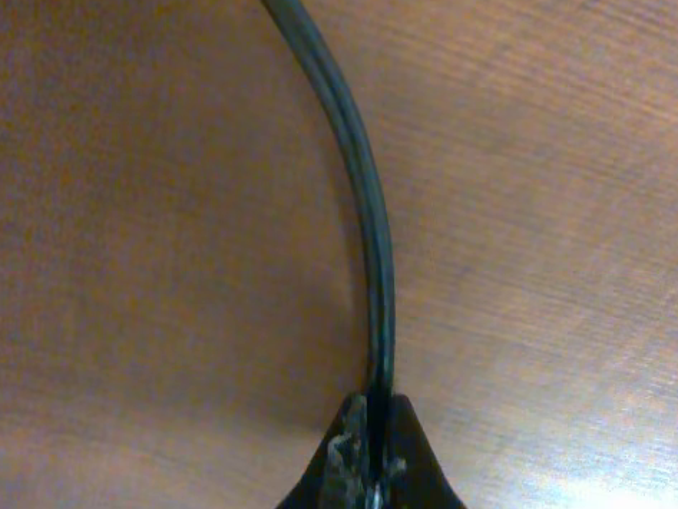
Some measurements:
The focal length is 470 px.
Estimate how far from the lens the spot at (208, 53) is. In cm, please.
It's 9.9 cm away.

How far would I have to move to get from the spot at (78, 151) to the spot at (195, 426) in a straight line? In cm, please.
About 6.3 cm, straight-line.

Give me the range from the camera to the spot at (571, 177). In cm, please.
Looks like 9.4 cm.

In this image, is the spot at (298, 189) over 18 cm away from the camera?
Nope.

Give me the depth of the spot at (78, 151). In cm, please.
It's roughly 10.2 cm from the lens.

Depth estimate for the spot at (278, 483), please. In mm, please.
Roughly 103 mm from the viewpoint.

